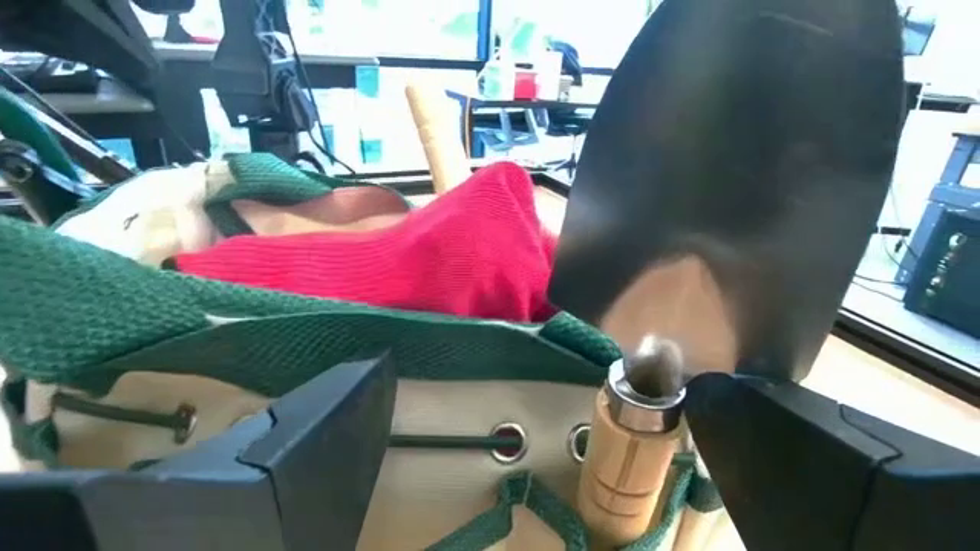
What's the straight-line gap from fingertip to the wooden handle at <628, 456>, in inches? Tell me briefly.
Something like 1.0 in.
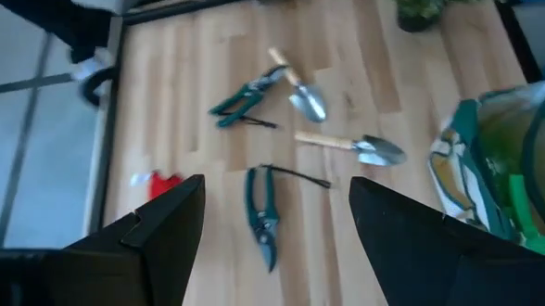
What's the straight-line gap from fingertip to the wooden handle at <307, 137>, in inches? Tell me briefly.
Something like 15.8 in.
